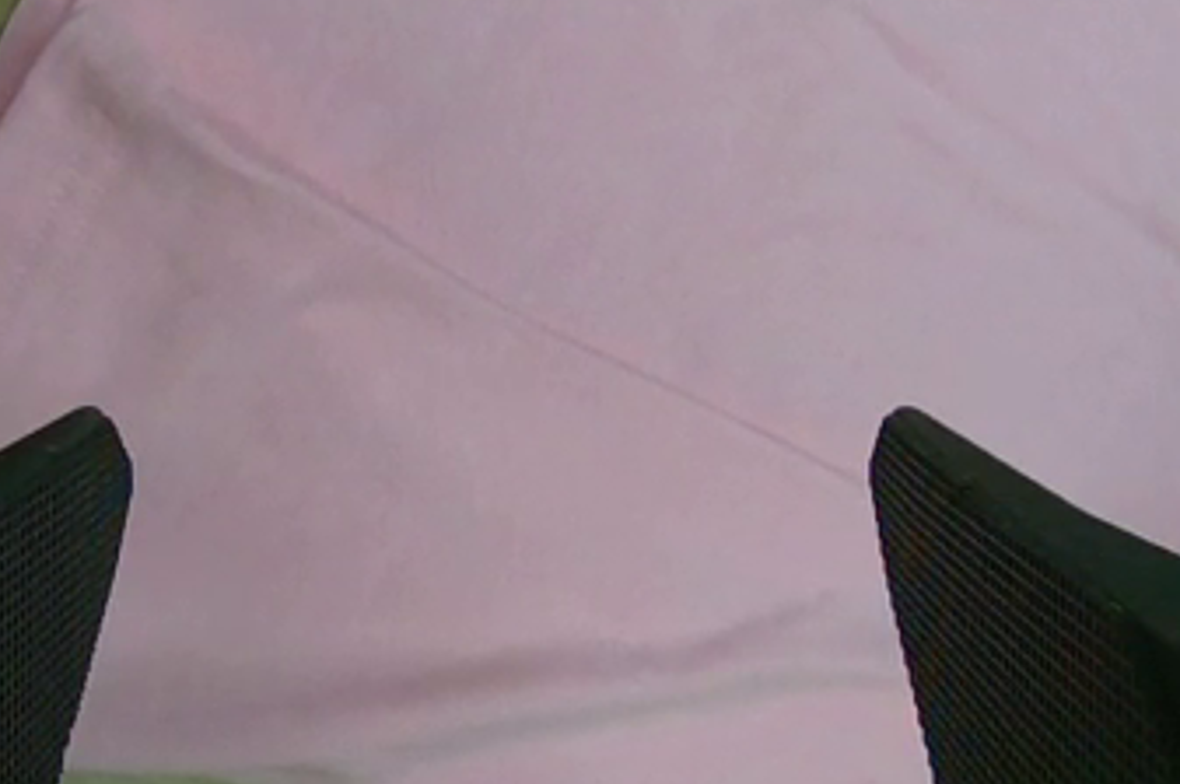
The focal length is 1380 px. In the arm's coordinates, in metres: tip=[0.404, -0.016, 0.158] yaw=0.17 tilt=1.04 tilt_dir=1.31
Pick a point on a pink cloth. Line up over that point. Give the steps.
Pink cloth: pixel (597, 57)
Where the gripper would land: (102, 382)
Gap right in the picture ≈ 0.117 m
Gap up in the picture ≈ 0.073 m
Picture right, in the arm's axes = (cos(yaw), sin(yaw)) = (cos(0.17), sin(0.17)) = (0.986, 0.169)
Picture up, in the arm's axes = (-sin(yaw), cos(yaw)) = (-0.169, 0.986)
Move = gap right · picture right + gap up · picture up = 0.117 · (0.986, 0.169) + 0.073 · (-0.169, 0.986) = (0.103, 0.092) m
Target = tip + move = (0.404, -0.016) + (0.103, 0.092) = (0.507, 0.076) m
Distance to move = √(0.103² + 0.092²) = 0.138 m
Lined up to begin with (within 0.02 m)? 0.138 ≥ 0.02, so no
